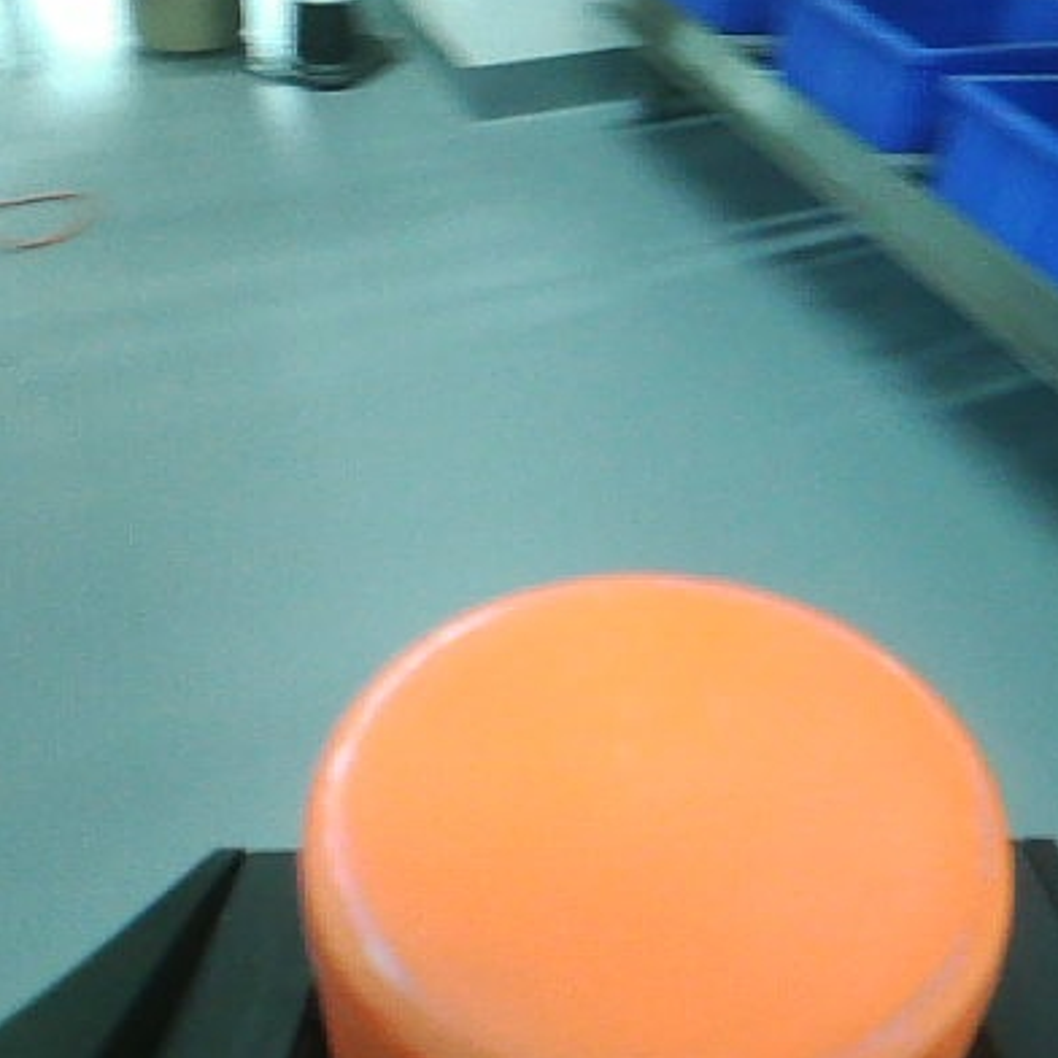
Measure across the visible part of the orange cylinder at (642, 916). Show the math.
Real span: about 4.8 cm
Edge pixels: (303, 916), (1010, 916)
Span in pixels = 1010 - 303 = 707 px
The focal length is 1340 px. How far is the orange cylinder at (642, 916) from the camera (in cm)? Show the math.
Depth = focal length * real span / span in pixels = 1340 * 4.8 / 707 = 9.1 cm
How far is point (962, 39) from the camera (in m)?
2.277
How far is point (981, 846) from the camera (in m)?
0.095
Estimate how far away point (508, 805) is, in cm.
9.5
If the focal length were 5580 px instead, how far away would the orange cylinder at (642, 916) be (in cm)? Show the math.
Depth = focal length * real span / span in pixels = 5580 * 4.8 / 707 = 37.9 cm
